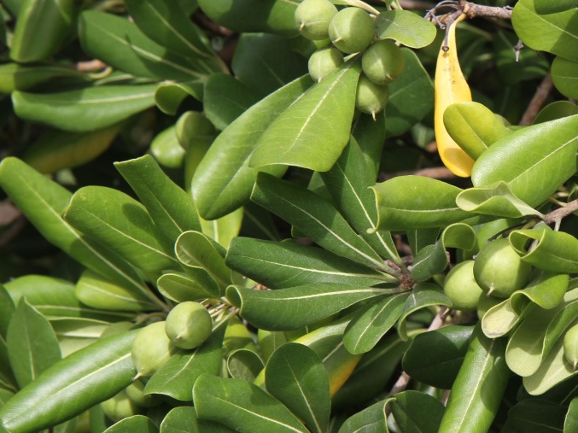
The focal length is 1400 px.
(1) Report the depth value at the spot at (230, 170). Tell me briefly.
Solution: About 39.1 cm.
(2) distance the cluster of green fruit at (349, 46) and the yellowing leaf at (446, 97)
Answer in a sentence.
Solution: It comes to 3.2 cm.
(3) Roughly how far is the spot at (238, 179) from the spot at (230, 170) in the actual scene? Tell me briefly.
Solution: Somewhere around 0.4 cm.
(4) How far is the spot at (159, 66) from the spot at (370, 87)? Tell me briefly.
Solution: Best guess: 13.2 cm.
(5) Find the depth of the cluster of green fruit at (349, 46). Tell me briefly.
Solution: About 38.3 cm.
(6) What depth does the camera see the yellowing leaf at (446, 97) at? Tell me briefly.
Solution: Maybe 39.5 cm.
(7) How far does the spot at (238, 179) lie from the point of view of this shot? Tell me briefly.
Solution: About 39.2 cm.
